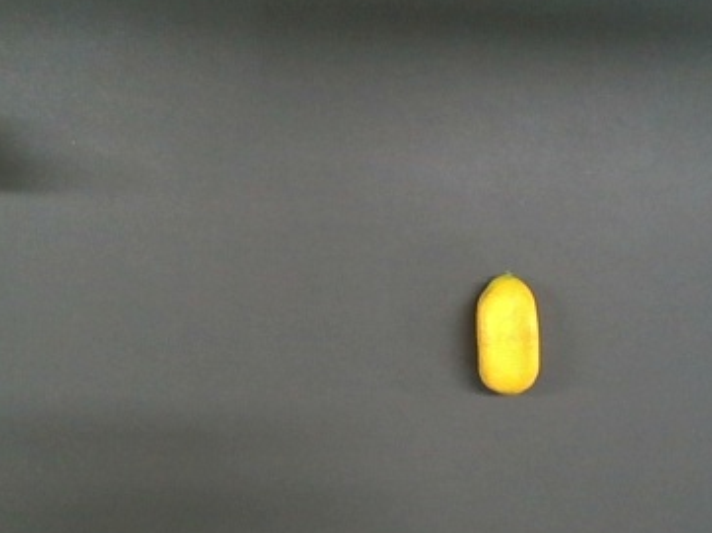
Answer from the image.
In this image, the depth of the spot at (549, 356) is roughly 58.1 centimetres.
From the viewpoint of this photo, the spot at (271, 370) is 58.9 centimetres away.
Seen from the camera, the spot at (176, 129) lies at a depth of 58.2 centimetres.
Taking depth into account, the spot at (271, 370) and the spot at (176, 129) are 19.6 centimetres apart.
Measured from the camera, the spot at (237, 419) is 59.2 centimetres away.
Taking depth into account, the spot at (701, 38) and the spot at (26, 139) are 51.2 centimetres apart.
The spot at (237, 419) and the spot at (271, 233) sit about 14.7 centimetres from each other.
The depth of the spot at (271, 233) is 58.4 centimetres.
